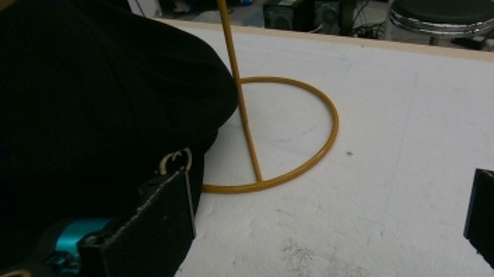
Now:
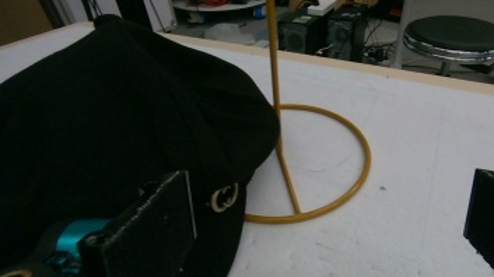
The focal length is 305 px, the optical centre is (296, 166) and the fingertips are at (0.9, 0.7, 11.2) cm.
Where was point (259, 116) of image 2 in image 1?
[214, 82]
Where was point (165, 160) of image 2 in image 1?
[97, 122]
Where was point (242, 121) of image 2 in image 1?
[195, 86]
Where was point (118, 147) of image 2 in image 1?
[46, 111]
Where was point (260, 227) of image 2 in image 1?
[220, 197]
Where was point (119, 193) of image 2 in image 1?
[45, 160]
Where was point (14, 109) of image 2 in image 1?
out of view
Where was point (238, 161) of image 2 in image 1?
[186, 125]
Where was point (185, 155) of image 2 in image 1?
[119, 117]
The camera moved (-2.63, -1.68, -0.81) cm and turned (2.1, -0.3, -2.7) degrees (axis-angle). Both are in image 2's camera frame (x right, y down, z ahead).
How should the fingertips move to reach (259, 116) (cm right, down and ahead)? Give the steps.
In image 1: (214, 82)
Lens distortion: small
With the camera's turn undone = (214, 82) rotated by (-2.1, 0.3, 2.7) degrees = (220, 90)
Shift in x = 220 - 259 = -39 px
Pixels from centre = 220 - 296 = -76 px
Depth = (focal length · move right - pixels from centre · move ahead) / shift = (305 · (-2.63) - (-76) · (-0.81)) / (-39) = (-802.15 - 61.56) / (-39) = -863.71 / (-39) = 22.1 cm
Right of the camera = (x - centre x) · depth / focal length = (259 - 296) · 22.1 / 305 = -2.7 cm
Down from the camera = (y - centre y) · depth / focal length = (116 - 166) · 22.1 / 305 = -3.6 cm
From the fingertips = (right, down, depth) - fingertips = (-2.7, -3.6, 22.1) - (0.9, 0.7, 11.2) = (-3.6, -4.3, 10.9) cm
If I closed now, would that point be between the fingertips? no
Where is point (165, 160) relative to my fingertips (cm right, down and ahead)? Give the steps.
In image 1: (97, 122)
Lens distortion: small
With the camera's turn undone = (97, 122) rotated by (-2.1, 0.3, 2.7) degrees = (102, 124)
Shift in x = 102 - 165 = -63 px
Pixels from centre = 102 - 296 = -194 px
Depth = (focal length · move right - pixels from centre · move ahead) / shift = (305 · (-2.63) - (-194) · (-0.81)) / (-63) = (-802.15 - 157.14) / (-63) = -959.29 / (-63) = 15.2 cm
Right of the camera = (x - centre x) · depth / focal length = (165 - 296) · 15.2 / 305 = -6.5 cm
Down from the camera = (y - centre y) · depth / focal length = (160 - 166) · 15.2 / 305 = -0.3 cm
From the fingertips = (right, down, depth) - fingertips = (-6.5, -0.3, 15.2) - (0.9, 0.7, 11.2) = (-7.4, -1.0, 4.0) cm
If I closed now, would that point be between the fingertips? no
